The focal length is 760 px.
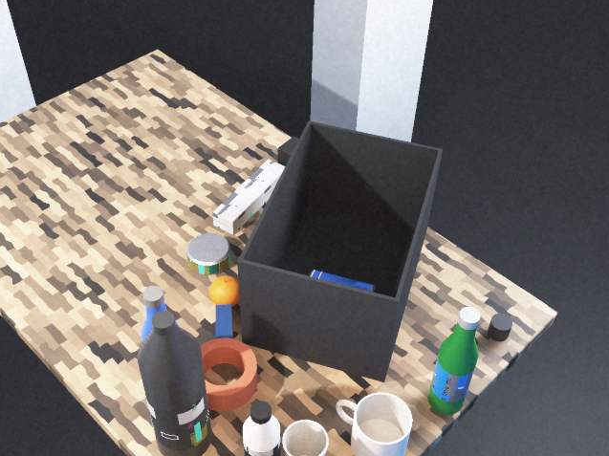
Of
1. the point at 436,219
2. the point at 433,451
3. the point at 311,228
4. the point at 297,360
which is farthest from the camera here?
the point at 436,219

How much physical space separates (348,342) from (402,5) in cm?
153.8

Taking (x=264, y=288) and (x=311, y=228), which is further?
(x=311, y=228)

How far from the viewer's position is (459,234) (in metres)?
2.70

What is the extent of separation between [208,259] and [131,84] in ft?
2.17

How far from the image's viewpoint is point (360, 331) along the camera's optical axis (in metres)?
1.22

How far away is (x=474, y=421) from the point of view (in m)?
2.18

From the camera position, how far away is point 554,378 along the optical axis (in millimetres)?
2289

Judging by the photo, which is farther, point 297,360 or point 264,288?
point 297,360

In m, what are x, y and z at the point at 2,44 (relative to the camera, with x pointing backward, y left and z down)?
(-2.486, 0.989, -0.601)

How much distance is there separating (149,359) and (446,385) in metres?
0.48

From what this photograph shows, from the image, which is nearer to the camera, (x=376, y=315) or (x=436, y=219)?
(x=376, y=315)

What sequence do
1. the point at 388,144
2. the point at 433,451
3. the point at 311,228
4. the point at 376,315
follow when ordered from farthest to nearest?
the point at 433,451
the point at 311,228
the point at 388,144
the point at 376,315

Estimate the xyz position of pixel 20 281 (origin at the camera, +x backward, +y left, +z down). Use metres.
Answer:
(-1.442, 0.539, 0.102)

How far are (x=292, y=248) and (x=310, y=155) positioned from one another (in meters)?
0.19

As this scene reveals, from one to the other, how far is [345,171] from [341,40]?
3.648 feet

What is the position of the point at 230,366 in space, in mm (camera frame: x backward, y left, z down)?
(-1319, 128, 241)

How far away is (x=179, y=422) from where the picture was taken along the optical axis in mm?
1105

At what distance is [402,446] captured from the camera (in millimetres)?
1163

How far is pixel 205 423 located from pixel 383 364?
31.3 cm

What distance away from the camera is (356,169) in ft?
4.89

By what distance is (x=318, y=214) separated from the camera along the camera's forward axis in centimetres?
158.3

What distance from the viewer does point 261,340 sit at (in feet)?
4.36
